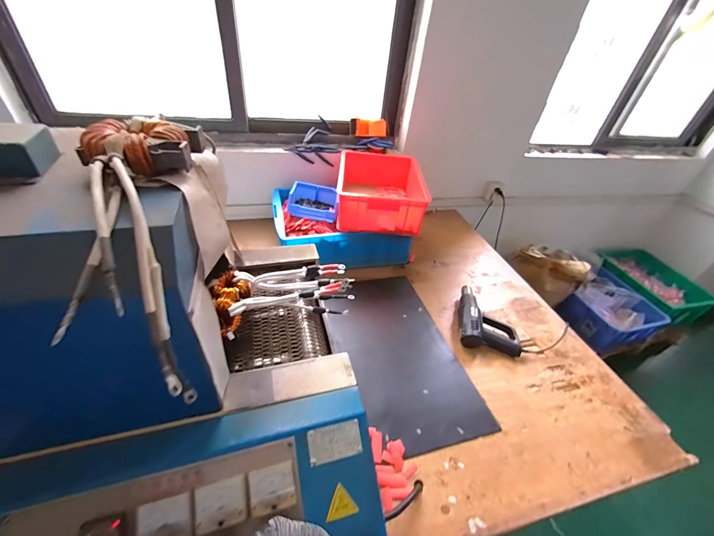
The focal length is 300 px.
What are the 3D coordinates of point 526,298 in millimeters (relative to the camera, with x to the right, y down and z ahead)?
(615, 111, 1097)

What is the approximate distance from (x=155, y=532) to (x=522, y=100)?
68.30 inches

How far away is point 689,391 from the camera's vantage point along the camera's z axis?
148.0 cm

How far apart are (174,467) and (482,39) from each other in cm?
165.2

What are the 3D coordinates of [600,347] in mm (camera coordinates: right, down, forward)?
(1308, 425, 1624)

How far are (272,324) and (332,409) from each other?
0.787 feet

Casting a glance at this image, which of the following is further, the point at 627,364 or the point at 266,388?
the point at 627,364

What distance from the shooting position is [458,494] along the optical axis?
0.623 metres

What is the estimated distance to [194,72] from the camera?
166.0cm

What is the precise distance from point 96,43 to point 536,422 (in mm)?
2091

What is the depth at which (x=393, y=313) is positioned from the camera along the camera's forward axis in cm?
99.6

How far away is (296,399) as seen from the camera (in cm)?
50.9

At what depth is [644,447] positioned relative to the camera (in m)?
0.728

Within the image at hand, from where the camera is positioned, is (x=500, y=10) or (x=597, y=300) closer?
(x=500, y=10)

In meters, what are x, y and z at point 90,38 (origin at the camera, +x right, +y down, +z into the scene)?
(-1.088, -0.937, 1.234)

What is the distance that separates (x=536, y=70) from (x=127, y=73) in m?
1.815

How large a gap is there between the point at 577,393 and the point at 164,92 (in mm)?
2153

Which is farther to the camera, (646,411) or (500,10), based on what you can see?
(500,10)

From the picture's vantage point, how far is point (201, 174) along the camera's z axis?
0.445 metres

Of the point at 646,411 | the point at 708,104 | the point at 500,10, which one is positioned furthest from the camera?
the point at 708,104

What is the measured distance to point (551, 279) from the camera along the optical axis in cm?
164.6

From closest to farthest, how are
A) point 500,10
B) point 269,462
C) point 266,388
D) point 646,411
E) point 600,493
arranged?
point 269,462, point 266,388, point 600,493, point 646,411, point 500,10

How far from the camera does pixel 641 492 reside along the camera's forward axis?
4.089ft
